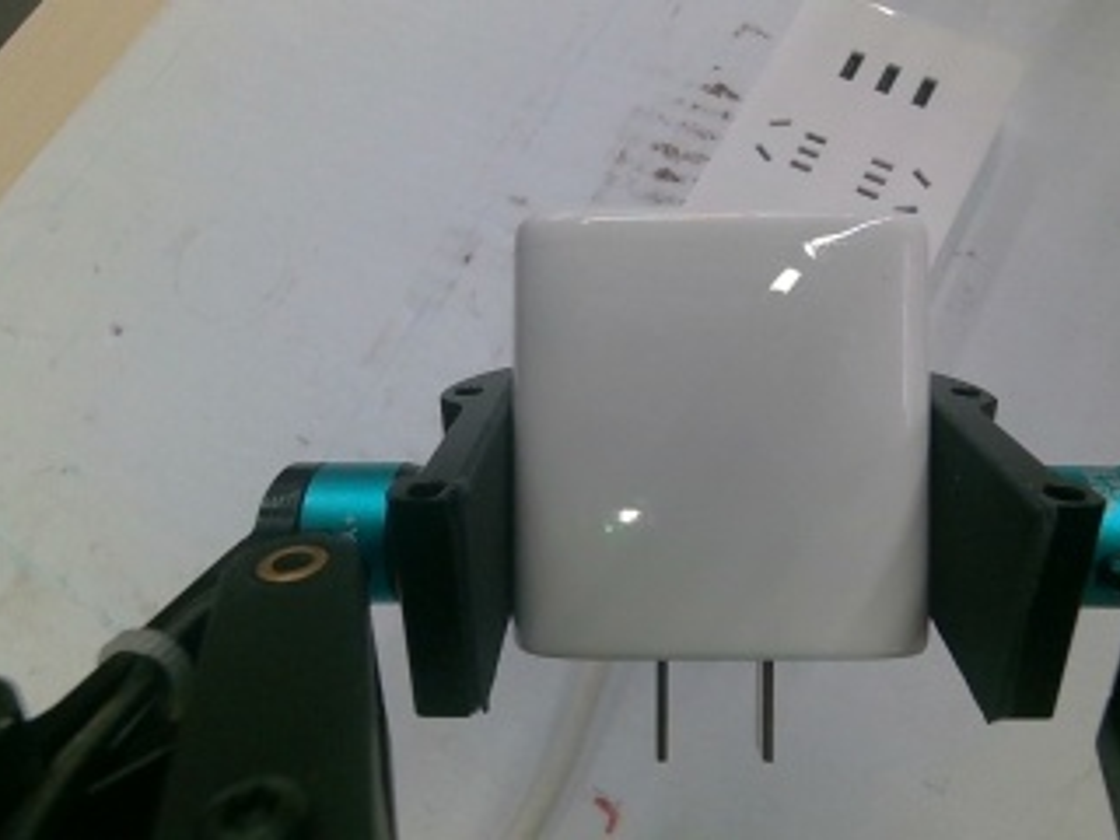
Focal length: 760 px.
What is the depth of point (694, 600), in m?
0.089
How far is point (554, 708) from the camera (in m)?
0.250
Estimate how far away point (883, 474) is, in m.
0.086
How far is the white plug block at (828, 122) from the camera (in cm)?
27.1
